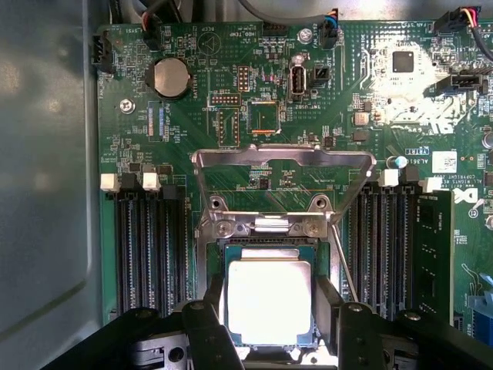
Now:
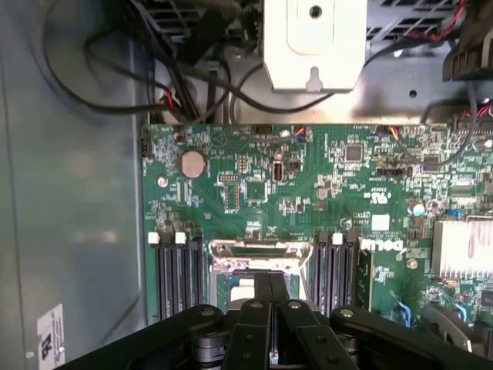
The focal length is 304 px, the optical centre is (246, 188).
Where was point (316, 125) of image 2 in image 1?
[349, 22]
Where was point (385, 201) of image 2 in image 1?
[450, 130]
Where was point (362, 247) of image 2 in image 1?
[428, 190]
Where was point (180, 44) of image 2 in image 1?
out of view
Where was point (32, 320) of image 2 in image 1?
out of view
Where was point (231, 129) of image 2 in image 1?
[227, 30]
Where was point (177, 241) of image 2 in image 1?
[146, 186]
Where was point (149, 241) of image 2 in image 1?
[103, 187]
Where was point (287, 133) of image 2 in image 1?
[308, 34]
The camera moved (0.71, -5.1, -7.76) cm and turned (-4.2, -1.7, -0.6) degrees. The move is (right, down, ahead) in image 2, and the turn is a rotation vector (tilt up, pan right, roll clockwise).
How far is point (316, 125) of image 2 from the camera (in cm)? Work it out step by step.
Same point in image 1: (349, 22)
Lens distortion: small
With the camera's turn undone = (349, 22) rotated by (4.2, 1.7, 0.6) degrees = (366, -9)
Parallax in y = -9 − 125 = -134 px
Pixels from centre = -9 − 188 = -197 px
Depth = (focal length × move down − pixels from centre × move ahead) / parallax = (304 × (-5.1) − (-197) × (-7.76)) / (-134) = (-1550.4 − 1528.72) / (-134) = -3079.12 / (-134) = 23.0 cm
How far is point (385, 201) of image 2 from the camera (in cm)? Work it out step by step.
Same point in image 1: (450, 130)
Lens distortion: small
With the camera's turn undone = (450, 130) rotated by (4.2, 1.7, 0.6) degrees = (468, 107)
Parallax in y = 107 − 201 = -94 px
Pixels from centre = 107 − 188 = -81 px
Depth = (focal length × move down − pixels from centre × move ahead) / parallax = (304 × (-5.1) − (-81) × (-7.76)) / (-94) = (-1550.4 − 628.56) / (-94) = -2178.96 / (-94) = 23.2 cm
